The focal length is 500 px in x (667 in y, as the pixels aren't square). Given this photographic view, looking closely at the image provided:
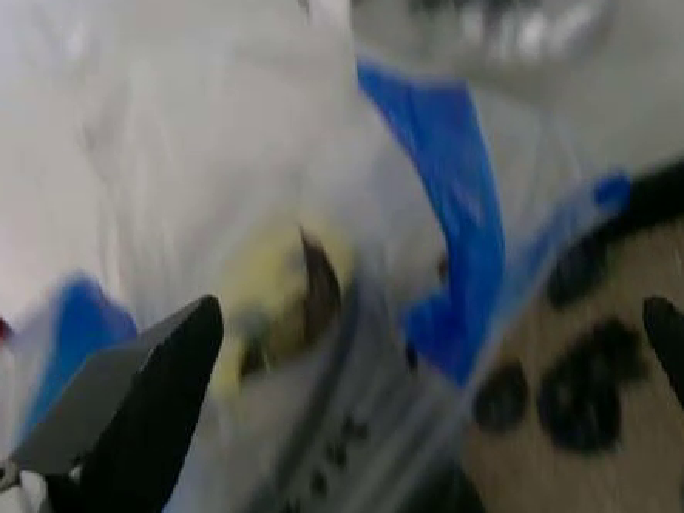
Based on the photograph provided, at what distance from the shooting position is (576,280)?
49.6 centimetres

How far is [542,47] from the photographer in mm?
387

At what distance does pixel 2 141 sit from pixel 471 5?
21.61 inches

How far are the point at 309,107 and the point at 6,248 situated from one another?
0.51m

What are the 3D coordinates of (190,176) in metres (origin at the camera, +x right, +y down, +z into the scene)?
(-0.170, -0.066, 0.586)

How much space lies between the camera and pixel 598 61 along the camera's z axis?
0.41 m

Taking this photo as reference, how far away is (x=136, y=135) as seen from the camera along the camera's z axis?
22.56 inches

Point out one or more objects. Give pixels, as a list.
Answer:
- bag (422, 190)

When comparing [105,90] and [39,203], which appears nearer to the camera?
[105,90]

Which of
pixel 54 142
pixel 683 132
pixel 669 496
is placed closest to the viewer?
pixel 669 496

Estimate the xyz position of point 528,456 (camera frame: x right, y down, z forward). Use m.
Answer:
(0.171, 0.138, 0.444)

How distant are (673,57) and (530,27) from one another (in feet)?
0.42

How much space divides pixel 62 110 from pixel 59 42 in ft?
0.22

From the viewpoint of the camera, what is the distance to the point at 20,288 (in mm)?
788

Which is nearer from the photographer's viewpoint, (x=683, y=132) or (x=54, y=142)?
(x=683, y=132)

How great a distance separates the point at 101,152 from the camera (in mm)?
598

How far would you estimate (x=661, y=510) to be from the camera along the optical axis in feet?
1.17

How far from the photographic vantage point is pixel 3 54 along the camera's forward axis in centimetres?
55.3
